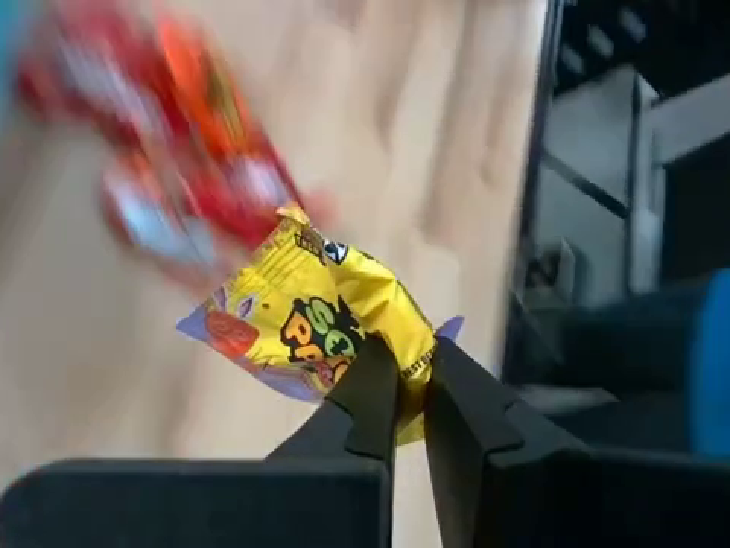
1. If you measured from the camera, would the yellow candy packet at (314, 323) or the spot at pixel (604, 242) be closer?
The yellow candy packet at (314, 323) is closest.
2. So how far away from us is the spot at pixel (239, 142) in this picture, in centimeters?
27.3 cm.
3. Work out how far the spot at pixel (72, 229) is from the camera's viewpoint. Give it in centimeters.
Roughly 23.7 cm from the viewpoint.
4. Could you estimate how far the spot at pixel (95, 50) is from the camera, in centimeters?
It's about 24.2 cm away.
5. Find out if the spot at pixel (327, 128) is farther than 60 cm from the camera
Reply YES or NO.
NO
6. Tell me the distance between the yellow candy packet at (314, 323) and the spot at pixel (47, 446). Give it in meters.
Roughly 0.186 m in a straight line.
